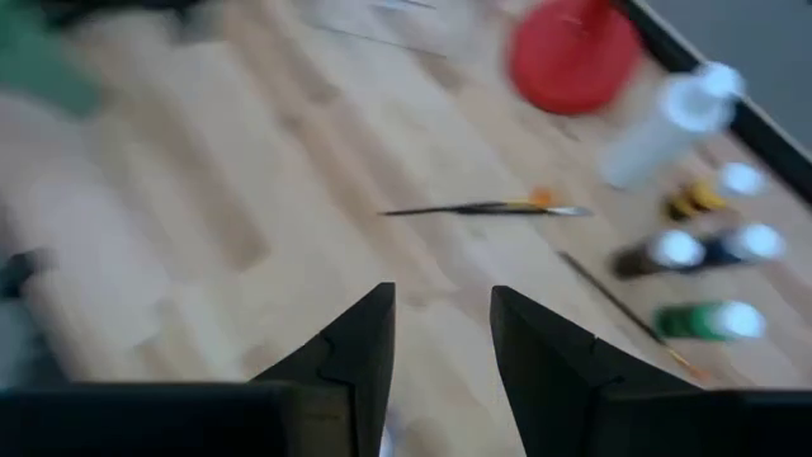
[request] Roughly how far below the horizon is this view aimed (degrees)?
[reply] 75
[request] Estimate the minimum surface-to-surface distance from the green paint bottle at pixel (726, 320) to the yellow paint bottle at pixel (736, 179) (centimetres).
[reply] 9
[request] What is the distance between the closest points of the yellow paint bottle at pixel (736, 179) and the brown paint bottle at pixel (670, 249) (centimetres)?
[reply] 5
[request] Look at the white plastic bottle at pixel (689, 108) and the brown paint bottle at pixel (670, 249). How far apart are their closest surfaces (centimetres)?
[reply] 7
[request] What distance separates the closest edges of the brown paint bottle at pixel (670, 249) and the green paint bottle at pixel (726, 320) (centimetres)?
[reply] 3
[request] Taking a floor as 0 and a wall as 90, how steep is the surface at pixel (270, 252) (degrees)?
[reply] 0
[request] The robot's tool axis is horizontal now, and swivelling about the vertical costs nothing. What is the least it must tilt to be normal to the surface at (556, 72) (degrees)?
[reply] 80
